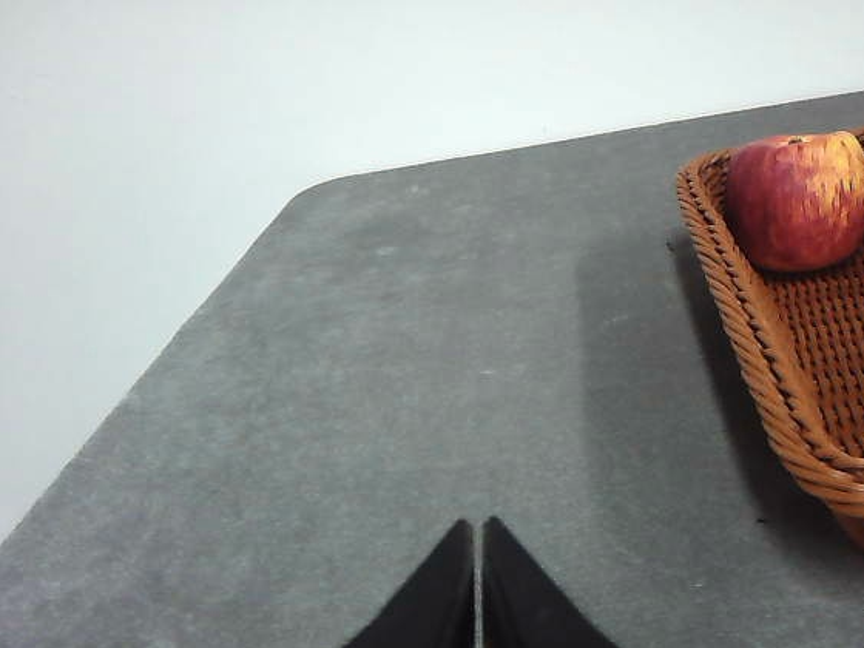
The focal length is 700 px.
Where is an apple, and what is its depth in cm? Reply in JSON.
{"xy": [798, 199], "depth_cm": 34.2}
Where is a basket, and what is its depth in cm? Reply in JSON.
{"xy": [829, 343], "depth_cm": 32.4}
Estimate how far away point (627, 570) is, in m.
0.254
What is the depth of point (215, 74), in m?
0.696
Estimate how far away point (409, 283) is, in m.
0.492
